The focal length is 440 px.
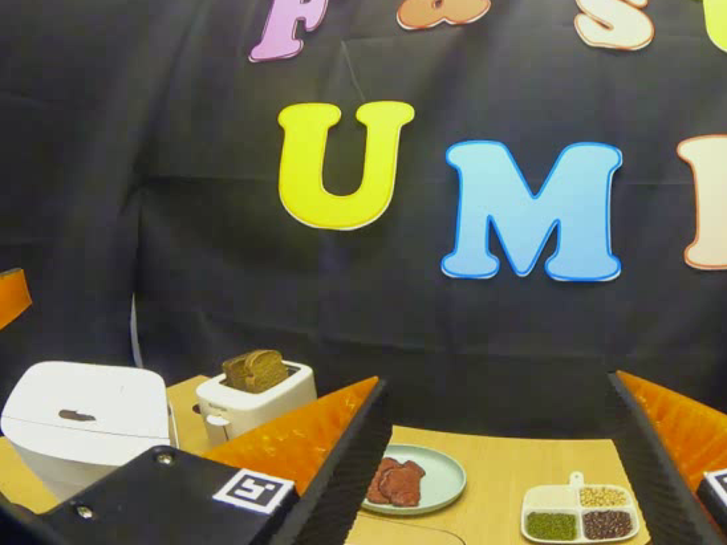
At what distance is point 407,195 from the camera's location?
2.745 ft

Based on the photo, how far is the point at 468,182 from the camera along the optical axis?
785mm

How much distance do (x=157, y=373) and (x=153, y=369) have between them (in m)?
0.019

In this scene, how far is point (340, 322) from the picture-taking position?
0.903 m

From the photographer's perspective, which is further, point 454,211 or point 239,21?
point 239,21

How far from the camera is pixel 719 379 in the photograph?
1.941 feet

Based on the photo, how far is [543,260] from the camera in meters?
0.738

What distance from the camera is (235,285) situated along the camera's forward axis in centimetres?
100.2

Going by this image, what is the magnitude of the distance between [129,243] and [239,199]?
1.416 ft

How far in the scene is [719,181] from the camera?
0.582m

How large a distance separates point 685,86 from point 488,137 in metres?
0.451

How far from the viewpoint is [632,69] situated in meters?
0.654

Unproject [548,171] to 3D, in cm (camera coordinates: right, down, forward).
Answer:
(34.6, -21.3, 72.8)

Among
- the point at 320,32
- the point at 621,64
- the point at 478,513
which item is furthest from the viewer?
the point at 320,32

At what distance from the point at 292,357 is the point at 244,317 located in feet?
0.516

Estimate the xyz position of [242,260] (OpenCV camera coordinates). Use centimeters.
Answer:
(-29.1, -2.2, 98.9)

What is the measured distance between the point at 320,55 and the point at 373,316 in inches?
27.35

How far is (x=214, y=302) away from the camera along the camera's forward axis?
3.382 ft

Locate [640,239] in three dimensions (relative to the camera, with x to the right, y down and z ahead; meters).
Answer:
(0.502, -0.055, 0.662)

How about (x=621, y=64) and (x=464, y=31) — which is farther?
(x=464, y=31)

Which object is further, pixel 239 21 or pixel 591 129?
pixel 239 21

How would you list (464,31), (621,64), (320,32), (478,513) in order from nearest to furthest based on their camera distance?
(478,513), (621,64), (464,31), (320,32)

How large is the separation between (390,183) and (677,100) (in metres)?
0.636
